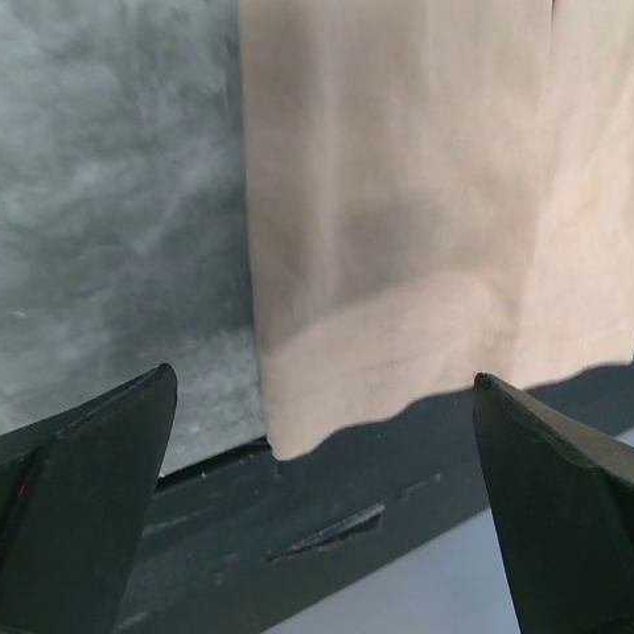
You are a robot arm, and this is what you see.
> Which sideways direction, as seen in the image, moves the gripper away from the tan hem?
left
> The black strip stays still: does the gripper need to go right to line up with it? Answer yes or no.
yes
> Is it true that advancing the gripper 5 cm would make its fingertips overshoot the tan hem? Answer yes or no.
no
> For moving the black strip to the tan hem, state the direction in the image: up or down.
up
